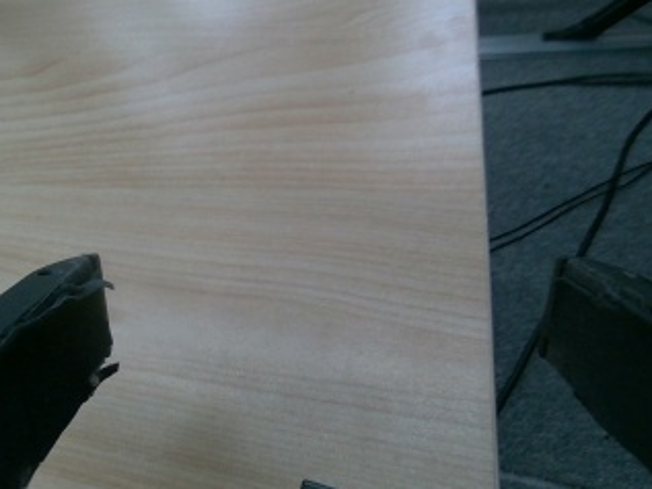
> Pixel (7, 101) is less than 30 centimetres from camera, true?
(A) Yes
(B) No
(A) Yes
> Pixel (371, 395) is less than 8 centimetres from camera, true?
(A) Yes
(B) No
(B) No
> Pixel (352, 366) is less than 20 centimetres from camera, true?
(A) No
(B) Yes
(B) Yes
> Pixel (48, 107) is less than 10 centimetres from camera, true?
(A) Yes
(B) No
(B) No
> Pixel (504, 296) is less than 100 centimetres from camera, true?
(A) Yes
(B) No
(A) Yes
